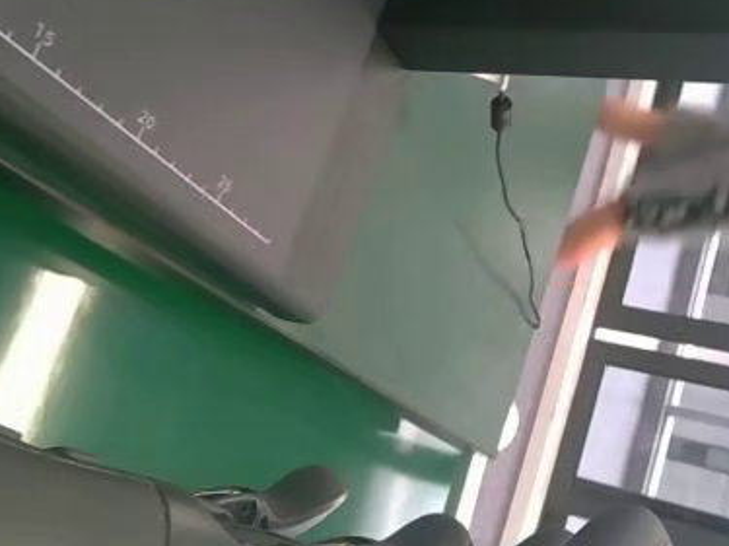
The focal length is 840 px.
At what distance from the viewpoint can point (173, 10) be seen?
0.32m

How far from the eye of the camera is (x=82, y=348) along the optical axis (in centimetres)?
39.2

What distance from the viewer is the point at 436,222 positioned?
0.56 meters

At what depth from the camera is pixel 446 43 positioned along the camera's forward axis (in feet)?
1.35

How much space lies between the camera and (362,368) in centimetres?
52.4

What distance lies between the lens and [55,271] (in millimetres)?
372

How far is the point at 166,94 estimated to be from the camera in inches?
12.73

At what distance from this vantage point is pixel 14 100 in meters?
0.28

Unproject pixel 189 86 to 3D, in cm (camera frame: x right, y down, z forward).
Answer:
(-6.6, -7.1, 33.2)

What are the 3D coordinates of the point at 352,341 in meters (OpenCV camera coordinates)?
(-0.006, 0.042, 0.508)

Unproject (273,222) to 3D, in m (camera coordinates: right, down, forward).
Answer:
(-0.040, -0.022, 0.384)

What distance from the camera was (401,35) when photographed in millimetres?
424

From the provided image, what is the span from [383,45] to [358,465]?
31.5 centimetres

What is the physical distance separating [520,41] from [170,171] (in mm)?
170

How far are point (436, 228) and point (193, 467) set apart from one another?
218 mm
